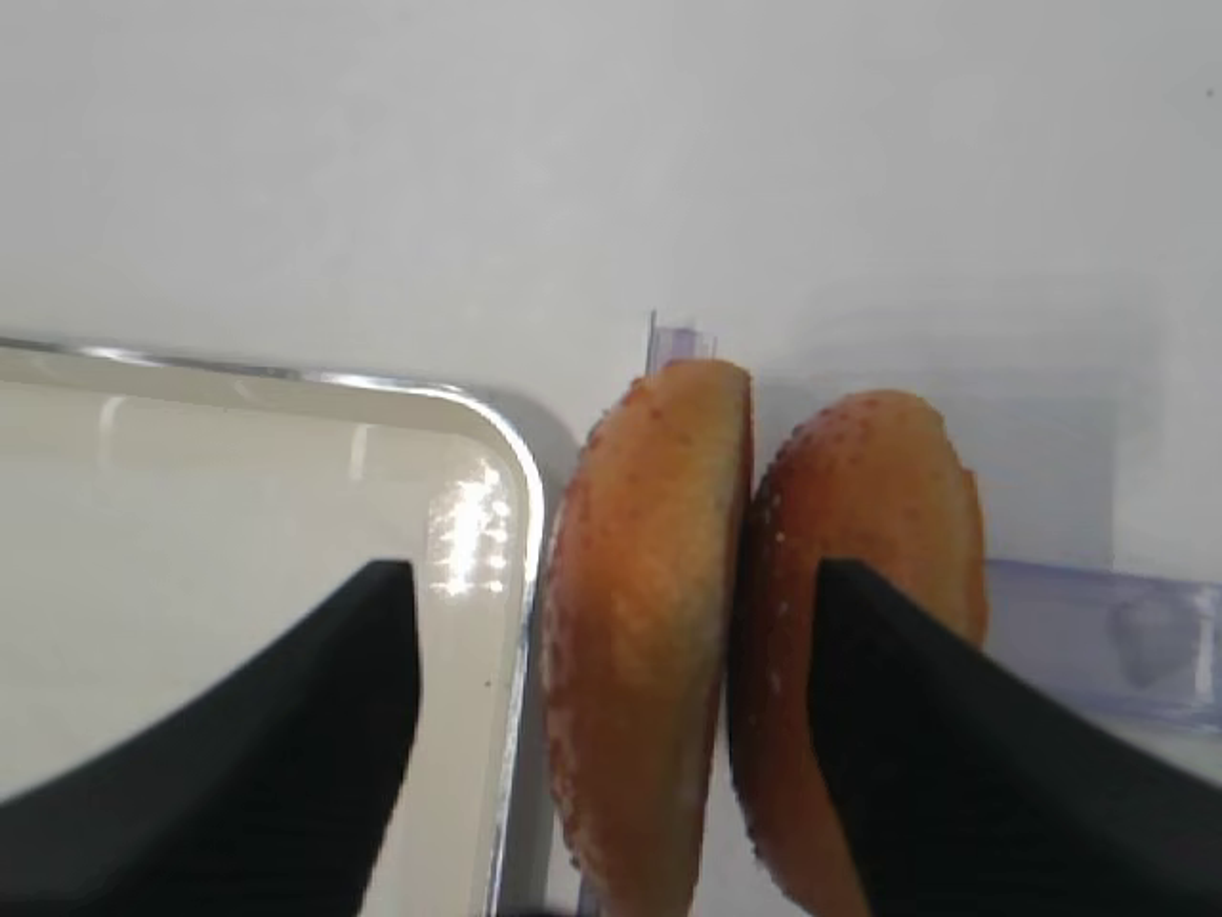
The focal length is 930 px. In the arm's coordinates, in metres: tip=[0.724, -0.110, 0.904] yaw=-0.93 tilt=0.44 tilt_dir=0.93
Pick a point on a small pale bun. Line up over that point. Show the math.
Small pale bun: at (638, 591)
Going straight down, the gripper lands at: (613, 620)
Gap right in the image ≈ 0.004 m
Gap up in the image ≈ 0.003 m
Image right, in the arm's axes = (cos(yaw), sin(yaw)) = (cos(-0.93), sin(-0.93)) = (0.598, -0.802)
Image up, in the arm's axes = (-sin(yaw), cos(yaw)) = (0.802, 0.598)
Move = gap right · image right + gap up · image up = 0.004 · (0.598, -0.802) + 0.003 · (0.802, 0.598) = (0.005, -0.001) m
New position = tip + move = (0.724, -0.110) + (0.005, -0.001) = (0.729, -0.111) m
Distance to move = √(0.005² + (-0.001)²) = 0.005 m
Lined up before moving (within 0.02 m)? 0.005 < 0.02, so yes
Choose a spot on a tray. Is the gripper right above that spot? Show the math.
Tray: at (205, 495)
Going straight down, the gripper lands at: (613, 620)
Gap right in the image ≈ -0.120 m
Gap up in the image ≈ 0.012 m
Image right, in the arm's axes = (cos(yaw), sin(yaw)) = (cos(-0.93), sin(-0.93)) = (0.598, -0.802)
Image up, in the arm's axes = (-sin(yaw), cos(yaw)) = (0.802, 0.598)
Move = gap right · image right + gap up · image up = -0.120 · (0.598, -0.802) + 0.012 · (0.802, 0.598) = (-0.062, 0.103) m
New position = tip + move = (0.724, -0.110) + (-0.062, 0.103) = (0.662, -0.007) m
Distance to move = √((-0.062)² + 0.103²) = 0.120 m
Lined up (within 0.02 m)? 0.120 ≥ 0.02, so no
